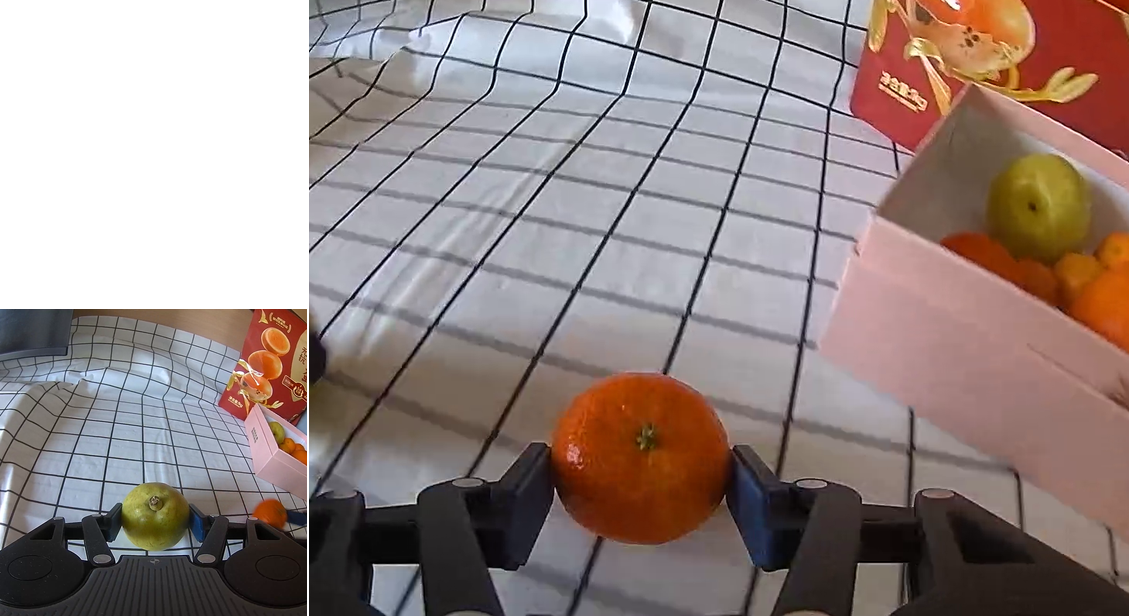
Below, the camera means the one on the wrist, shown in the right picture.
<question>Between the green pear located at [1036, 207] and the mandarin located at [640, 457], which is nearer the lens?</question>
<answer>the mandarin</answer>
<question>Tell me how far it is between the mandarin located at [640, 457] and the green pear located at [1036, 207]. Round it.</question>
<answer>25 centimetres</answer>
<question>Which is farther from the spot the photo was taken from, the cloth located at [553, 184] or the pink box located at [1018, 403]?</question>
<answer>the cloth</answer>
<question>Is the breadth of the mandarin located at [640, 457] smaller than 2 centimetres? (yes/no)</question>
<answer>no</answer>
